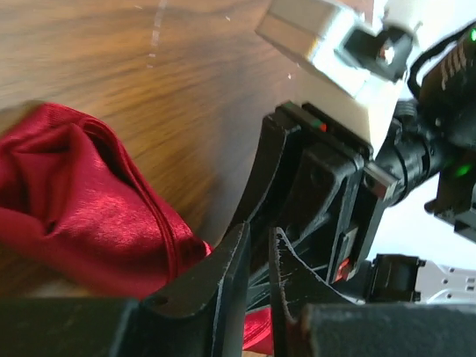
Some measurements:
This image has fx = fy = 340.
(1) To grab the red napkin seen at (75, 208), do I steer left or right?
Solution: left
